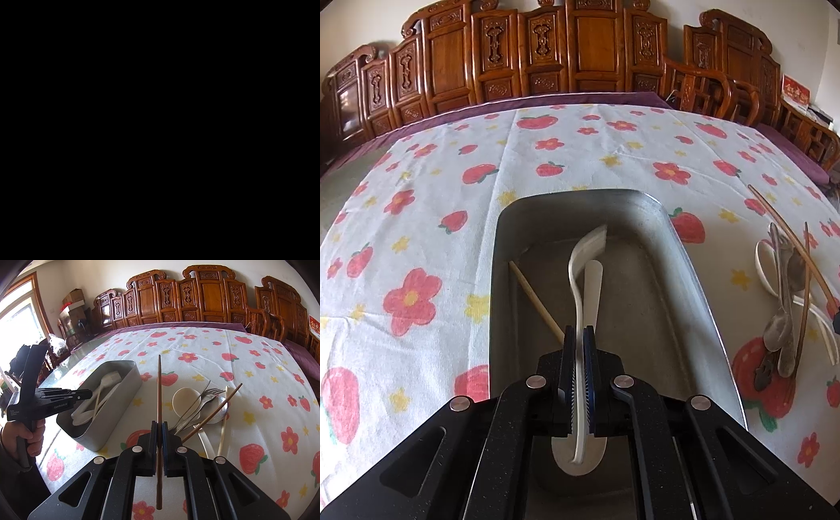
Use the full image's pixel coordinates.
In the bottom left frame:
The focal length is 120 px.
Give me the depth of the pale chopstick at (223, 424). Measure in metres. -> Around 0.177 m.
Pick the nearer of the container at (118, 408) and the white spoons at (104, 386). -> Pretty sure it's the container.
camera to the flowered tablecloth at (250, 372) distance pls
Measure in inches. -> It's about 9.7 in away.
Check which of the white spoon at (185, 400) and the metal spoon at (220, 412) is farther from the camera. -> The white spoon is deeper.
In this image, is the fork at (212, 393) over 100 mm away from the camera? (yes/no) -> yes
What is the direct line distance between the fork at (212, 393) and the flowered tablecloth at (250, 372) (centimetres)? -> Roughly 16.1 cm.
